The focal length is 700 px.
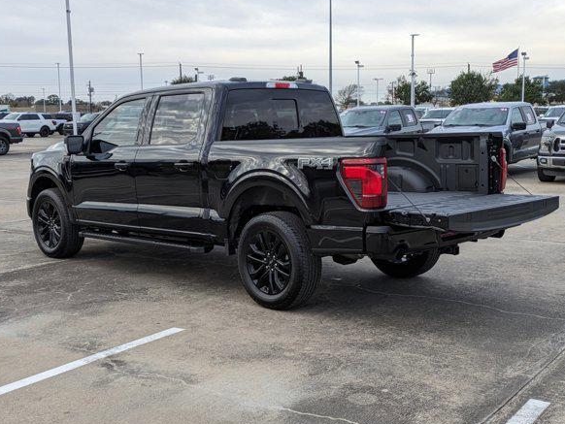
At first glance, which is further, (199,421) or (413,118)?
(413,118)

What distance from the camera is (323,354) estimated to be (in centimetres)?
480

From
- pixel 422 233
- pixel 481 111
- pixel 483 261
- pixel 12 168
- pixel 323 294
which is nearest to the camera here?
pixel 422 233

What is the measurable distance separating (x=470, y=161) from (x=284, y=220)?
176 centimetres

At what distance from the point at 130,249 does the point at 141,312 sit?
9.79ft

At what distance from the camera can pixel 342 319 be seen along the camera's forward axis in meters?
5.62

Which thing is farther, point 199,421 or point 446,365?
point 446,365

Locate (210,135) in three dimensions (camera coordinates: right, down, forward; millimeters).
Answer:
(-662, -702, 6375)

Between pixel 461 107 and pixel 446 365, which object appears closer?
pixel 446 365

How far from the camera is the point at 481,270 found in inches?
287

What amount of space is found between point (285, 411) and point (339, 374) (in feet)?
2.18

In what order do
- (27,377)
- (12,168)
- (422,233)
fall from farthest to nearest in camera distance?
(12,168), (422,233), (27,377)

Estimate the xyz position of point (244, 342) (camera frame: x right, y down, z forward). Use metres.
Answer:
(-0.28, 0.95, 5.06)

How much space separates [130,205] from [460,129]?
37.9ft

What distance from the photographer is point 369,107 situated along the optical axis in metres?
18.0

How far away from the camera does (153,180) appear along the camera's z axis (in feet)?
22.3

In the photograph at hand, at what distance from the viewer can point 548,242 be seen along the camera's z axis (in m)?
8.71

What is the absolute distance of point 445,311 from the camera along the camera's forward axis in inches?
228

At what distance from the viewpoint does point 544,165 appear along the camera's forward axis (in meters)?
15.7

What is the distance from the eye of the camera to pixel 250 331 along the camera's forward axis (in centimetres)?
534

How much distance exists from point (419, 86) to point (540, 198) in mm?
66430

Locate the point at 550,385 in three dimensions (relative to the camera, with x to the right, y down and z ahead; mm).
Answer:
(1617, 1047, 4179)

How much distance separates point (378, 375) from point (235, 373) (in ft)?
2.99
